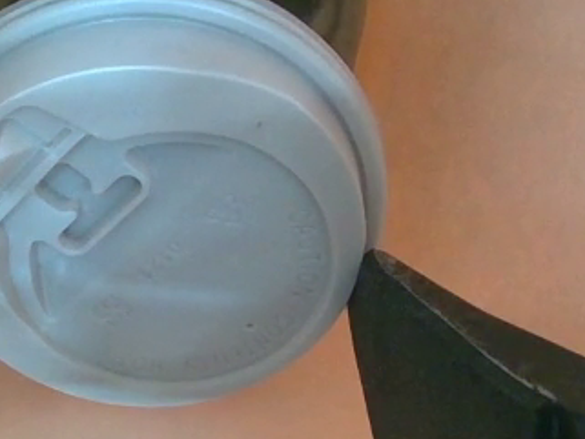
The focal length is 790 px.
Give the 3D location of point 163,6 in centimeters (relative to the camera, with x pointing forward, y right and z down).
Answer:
(12.1, -2.0, -3.4)

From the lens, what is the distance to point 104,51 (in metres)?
0.115

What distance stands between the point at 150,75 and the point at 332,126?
31 millimetres

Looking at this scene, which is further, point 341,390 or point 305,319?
point 341,390

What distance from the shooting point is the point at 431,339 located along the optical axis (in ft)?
0.359

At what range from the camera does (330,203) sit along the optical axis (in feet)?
0.428

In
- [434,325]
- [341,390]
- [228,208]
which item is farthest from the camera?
[341,390]

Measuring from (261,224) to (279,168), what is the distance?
11 millimetres

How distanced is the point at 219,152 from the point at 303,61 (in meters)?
0.020

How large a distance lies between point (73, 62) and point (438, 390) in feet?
0.225

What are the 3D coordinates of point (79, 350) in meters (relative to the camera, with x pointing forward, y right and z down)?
(0.140, -0.039, 0.024)

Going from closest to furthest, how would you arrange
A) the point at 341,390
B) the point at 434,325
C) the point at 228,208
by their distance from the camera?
the point at 434,325 → the point at 228,208 → the point at 341,390

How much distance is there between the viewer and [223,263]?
0.135 metres

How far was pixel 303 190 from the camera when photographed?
129 mm

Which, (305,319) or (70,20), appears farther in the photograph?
(305,319)

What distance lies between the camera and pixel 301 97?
12.3cm

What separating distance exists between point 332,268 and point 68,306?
0.046 metres

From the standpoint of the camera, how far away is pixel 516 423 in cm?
8.6

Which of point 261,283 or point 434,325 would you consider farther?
point 261,283

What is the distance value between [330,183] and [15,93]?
0.051 m

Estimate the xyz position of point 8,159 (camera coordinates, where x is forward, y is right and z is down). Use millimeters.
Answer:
(117, -44, -9)

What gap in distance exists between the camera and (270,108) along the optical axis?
0.121 metres

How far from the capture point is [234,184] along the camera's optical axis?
0.419 ft
